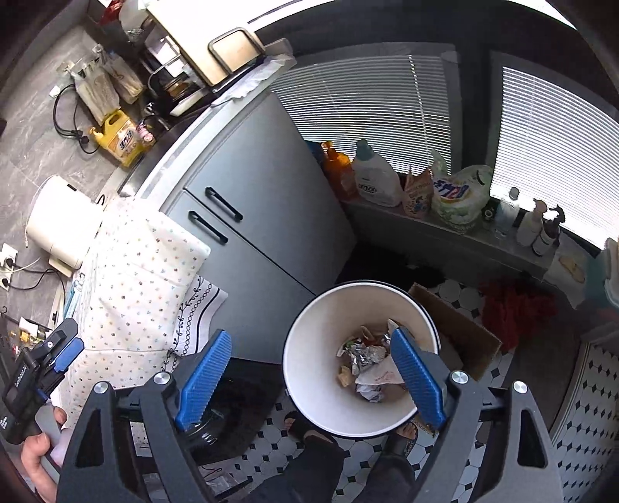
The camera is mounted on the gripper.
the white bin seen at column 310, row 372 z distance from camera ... 40.0 cm
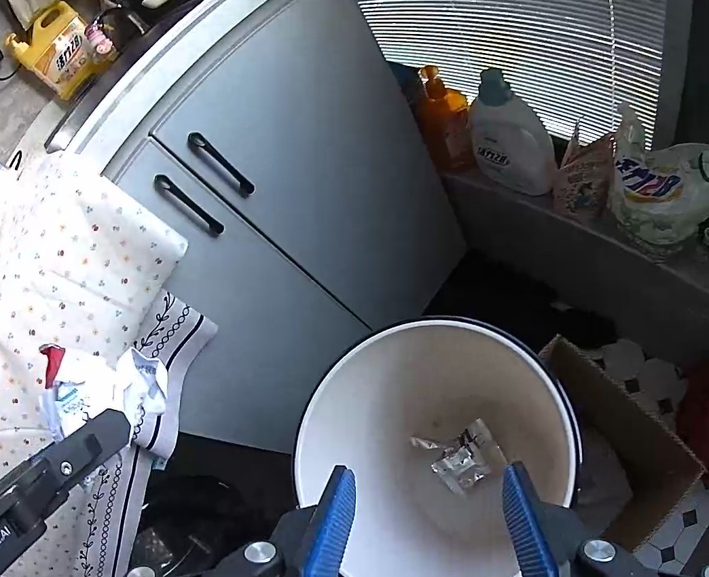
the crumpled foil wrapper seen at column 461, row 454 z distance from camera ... 46.8 cm
